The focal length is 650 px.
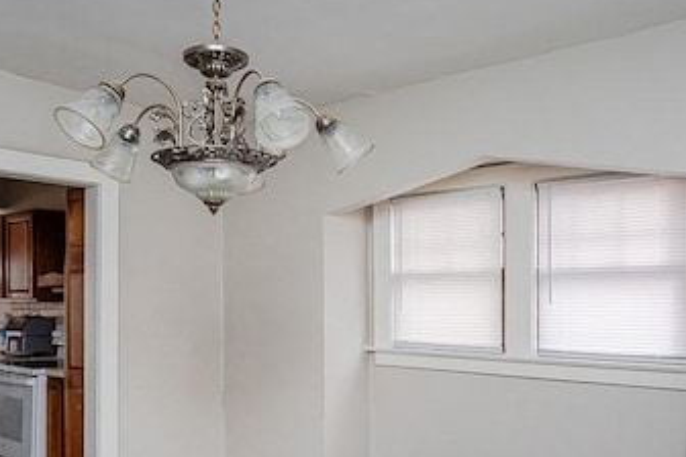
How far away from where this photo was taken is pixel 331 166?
3.99 meters

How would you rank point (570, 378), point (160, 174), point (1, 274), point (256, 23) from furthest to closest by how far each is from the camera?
point (1, 274), point (160, 174), point (570, 378), point (256, 23)

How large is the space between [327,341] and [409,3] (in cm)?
200

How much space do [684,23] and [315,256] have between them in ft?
7.17

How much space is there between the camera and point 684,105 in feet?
9.41

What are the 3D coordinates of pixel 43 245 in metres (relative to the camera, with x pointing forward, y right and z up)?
(5.36, -2.49, -0.16)

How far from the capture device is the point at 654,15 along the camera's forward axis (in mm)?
2853

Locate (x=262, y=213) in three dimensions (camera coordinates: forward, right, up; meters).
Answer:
(4.29, -0.53, 0.09)

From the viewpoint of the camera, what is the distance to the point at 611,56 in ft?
10.1

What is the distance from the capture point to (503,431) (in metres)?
3.64

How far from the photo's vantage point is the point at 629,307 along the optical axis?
11.0 feet

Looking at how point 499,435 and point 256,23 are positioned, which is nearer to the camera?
point 256,23

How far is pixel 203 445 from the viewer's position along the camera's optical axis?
13.6ft

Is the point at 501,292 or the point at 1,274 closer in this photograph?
the point at 501,292

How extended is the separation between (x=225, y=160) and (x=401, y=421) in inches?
112

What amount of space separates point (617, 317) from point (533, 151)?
981 millimetres

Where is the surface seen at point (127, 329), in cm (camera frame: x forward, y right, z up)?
(379, -128, -60)

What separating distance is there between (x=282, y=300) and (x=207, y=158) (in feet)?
8.23

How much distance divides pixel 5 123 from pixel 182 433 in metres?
2.08

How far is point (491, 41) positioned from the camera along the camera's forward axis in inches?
122

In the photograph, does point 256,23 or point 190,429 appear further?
point 190,429

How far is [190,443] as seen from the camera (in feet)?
13.4

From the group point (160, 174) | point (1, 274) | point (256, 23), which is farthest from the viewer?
point (1, 274)
